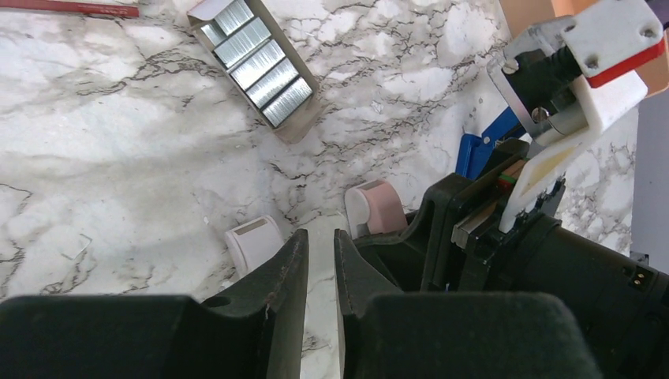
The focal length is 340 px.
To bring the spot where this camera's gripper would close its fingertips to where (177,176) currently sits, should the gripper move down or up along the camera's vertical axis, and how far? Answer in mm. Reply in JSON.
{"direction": "up", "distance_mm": 28}

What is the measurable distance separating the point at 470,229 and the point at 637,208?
0.603 m

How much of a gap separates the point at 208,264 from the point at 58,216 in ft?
0.250

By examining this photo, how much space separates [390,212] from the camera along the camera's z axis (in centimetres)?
23.1

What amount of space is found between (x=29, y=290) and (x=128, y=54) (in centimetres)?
12.2

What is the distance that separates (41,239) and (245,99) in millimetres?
122

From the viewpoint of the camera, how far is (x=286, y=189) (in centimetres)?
22.3

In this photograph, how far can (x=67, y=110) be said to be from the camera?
159 mm

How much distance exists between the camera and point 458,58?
292 millimetres

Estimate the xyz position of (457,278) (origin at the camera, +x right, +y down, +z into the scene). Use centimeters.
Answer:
(5.7, 4.0, 16.2)

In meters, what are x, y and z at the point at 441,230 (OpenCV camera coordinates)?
(0.044, 0.016, 0.145)

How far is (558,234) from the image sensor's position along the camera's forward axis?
0.147 metres

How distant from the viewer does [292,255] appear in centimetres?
10.9

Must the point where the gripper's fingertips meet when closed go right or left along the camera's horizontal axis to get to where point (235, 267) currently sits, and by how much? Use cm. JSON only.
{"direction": "left", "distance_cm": 5.5}

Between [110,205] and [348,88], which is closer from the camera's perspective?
[110,205]

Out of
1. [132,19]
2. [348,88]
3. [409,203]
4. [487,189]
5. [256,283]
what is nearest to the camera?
[256,283]

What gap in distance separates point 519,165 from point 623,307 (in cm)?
6.8

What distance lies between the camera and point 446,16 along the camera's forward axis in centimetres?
27.9

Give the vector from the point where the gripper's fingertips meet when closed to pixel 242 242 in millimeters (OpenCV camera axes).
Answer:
(-44, 8, 35)

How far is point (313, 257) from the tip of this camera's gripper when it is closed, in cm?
9.4

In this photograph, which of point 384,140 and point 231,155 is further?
point 384,140

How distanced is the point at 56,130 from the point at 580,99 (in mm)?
219

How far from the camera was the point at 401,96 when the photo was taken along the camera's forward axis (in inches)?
10.39

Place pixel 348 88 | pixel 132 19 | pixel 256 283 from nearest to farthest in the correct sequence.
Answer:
pixel 256 283
pixel 132 19
pixel 348 88

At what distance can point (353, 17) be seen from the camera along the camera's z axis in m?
0.234

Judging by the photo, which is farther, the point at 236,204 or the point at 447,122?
the point at 447,122

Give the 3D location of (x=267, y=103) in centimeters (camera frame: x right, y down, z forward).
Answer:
(-4.2, -5.3, 20.3)
